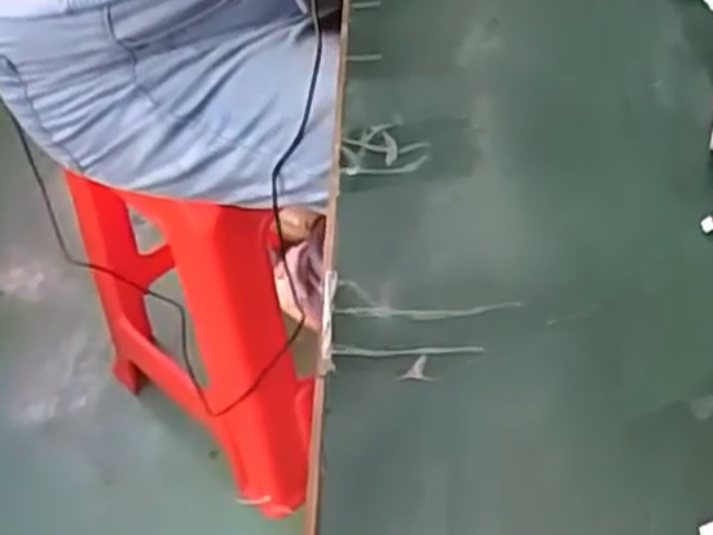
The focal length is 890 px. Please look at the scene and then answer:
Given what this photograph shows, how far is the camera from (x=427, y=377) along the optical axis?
31.6 cm

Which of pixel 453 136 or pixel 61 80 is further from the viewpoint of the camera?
pixel 61 80

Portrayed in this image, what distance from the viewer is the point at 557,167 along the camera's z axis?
0.374 m

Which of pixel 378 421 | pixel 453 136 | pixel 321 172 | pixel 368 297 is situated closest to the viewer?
pixel 378 421

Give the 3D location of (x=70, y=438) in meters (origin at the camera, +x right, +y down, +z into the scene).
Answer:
(-0.371, 0.222, 1.282)

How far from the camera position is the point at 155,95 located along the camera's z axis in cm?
73.1

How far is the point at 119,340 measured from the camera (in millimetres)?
1147

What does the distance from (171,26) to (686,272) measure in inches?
19.47

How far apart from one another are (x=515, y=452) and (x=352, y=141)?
0.173 metres

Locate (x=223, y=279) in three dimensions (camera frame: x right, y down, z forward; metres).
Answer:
(-0.125, 0.009, 0.905)

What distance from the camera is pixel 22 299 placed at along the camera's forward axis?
143.0 cm

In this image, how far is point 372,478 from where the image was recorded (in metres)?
0.289

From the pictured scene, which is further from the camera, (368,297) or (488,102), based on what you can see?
(488,102)

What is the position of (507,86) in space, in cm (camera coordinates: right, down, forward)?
(7.3, -8.7, 41.6)

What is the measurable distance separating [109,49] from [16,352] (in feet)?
2.460

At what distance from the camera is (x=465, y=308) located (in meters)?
0.335

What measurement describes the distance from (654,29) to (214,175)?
0.410 meters

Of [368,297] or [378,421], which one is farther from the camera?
[368,297]

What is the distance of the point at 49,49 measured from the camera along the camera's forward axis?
71.0cm

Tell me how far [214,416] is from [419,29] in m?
0.669

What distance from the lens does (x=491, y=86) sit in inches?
16.55

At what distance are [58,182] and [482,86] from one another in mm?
890

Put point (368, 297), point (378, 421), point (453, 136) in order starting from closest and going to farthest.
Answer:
1. point (378, 421)
2. point (368, 297)
3. point (453, 136)
